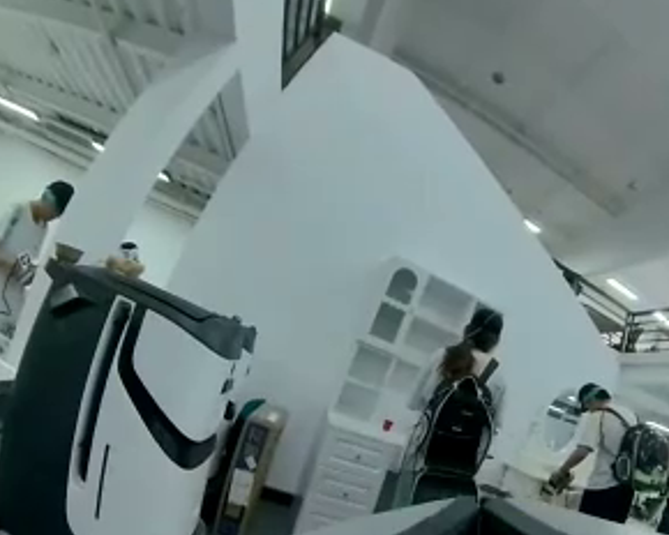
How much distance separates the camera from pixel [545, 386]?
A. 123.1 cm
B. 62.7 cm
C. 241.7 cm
C
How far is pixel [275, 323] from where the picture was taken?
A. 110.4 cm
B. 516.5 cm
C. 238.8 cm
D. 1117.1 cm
C
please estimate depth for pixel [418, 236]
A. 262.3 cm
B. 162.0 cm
A
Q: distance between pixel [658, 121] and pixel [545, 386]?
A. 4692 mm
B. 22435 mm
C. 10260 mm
A
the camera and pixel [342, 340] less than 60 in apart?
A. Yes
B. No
B
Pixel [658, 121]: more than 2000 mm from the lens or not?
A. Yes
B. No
A
